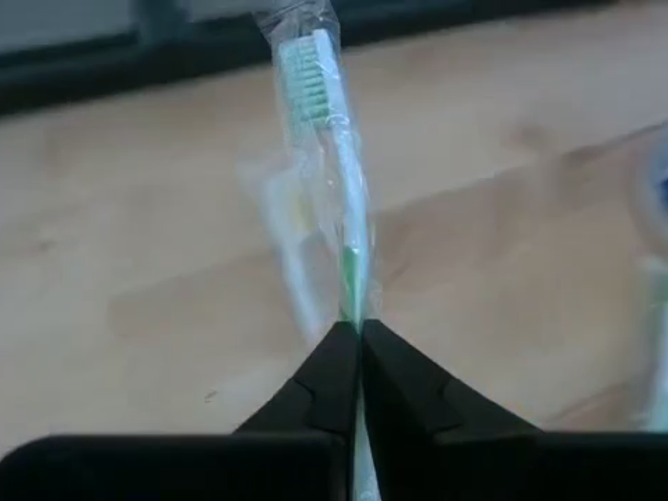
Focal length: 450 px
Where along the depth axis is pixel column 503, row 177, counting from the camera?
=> About 0.219 m.
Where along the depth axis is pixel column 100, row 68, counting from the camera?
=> About 0.187 m.
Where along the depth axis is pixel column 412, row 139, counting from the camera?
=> About 0.220 m.
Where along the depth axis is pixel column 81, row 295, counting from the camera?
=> About 0.161 m.
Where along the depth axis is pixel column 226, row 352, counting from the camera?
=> About 0.162 m.
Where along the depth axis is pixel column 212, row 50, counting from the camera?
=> About 0.207 m.
